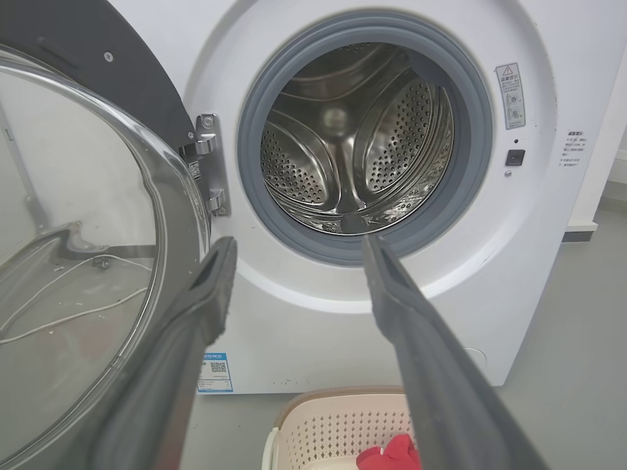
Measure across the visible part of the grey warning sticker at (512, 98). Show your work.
True span ~ 8.0 cm
Edges: (506, 65), (517, 126)
Span in the image = sqrt((517 - 506)**2 + (126 - 65)**2) = 62 px
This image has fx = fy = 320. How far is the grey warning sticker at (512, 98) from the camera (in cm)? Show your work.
Depth = focal length * true span / span in the image = 320 * 8.0 / 62 = 41.3 cm
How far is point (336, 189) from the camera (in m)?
0.855
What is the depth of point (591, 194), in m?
1.090
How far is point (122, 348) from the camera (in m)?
0.312
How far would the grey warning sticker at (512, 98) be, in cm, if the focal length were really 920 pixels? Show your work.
Depth = focal length * true span / span in the image = 920 * 8.0 / 62 = 118.7 cm
